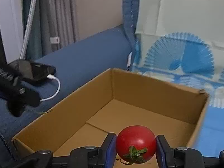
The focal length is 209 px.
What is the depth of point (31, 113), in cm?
41.5
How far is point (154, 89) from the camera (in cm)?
54.9
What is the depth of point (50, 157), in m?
0.086
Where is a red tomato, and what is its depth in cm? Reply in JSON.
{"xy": [136, 143], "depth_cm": 12.5}
